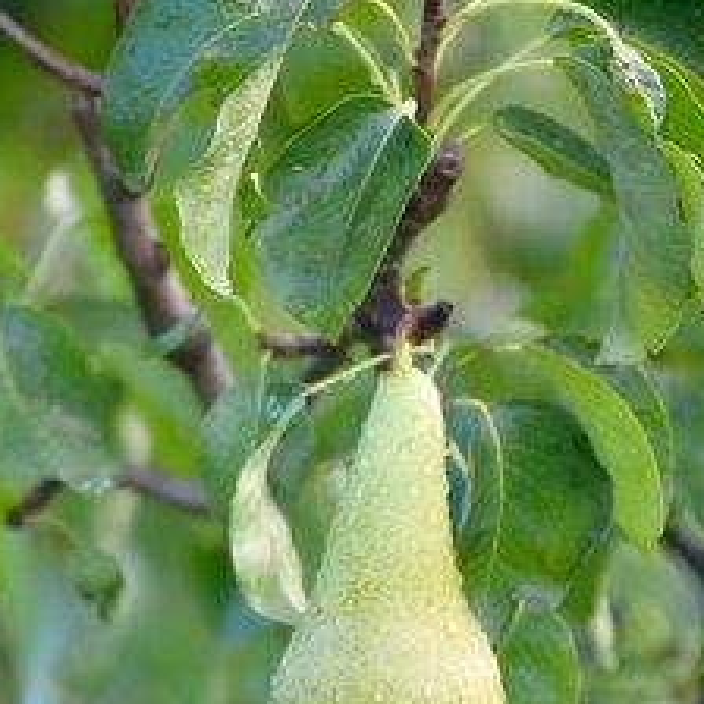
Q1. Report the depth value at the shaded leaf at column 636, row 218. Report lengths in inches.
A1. about 44.4 in

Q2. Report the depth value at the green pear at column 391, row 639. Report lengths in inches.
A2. about 44.0 in

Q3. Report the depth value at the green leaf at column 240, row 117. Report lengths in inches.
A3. about 44.1 in

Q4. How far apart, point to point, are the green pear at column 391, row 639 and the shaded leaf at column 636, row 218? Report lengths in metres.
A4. about 0.122 m

